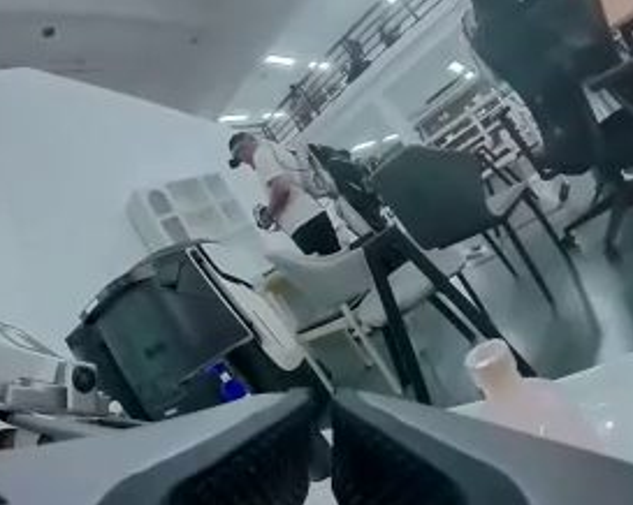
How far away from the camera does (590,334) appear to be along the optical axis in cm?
95.1

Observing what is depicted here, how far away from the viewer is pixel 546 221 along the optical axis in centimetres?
142.7

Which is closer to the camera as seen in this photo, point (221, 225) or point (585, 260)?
point (585, 260)

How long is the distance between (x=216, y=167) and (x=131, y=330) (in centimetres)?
276.3

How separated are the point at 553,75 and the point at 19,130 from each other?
11.538ft

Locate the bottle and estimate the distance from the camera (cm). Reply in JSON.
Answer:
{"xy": [525, 394], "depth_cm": 19.8}

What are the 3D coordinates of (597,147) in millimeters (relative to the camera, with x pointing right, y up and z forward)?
(1003, 354, 1012)

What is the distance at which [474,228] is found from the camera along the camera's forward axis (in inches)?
48.76

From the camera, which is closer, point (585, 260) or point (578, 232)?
point (585, 260)

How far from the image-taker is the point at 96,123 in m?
2.879

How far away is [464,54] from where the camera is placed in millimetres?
5374

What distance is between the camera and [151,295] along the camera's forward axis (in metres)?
1.382

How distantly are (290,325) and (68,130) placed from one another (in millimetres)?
2688

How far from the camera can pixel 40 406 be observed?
0.167 meters

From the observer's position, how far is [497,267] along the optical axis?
6.498 ft

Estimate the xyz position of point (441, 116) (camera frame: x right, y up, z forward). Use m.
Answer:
(2.324, 2.469, 5.922)

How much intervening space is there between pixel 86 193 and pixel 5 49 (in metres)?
3.992

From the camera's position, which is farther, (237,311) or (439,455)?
(237,311)
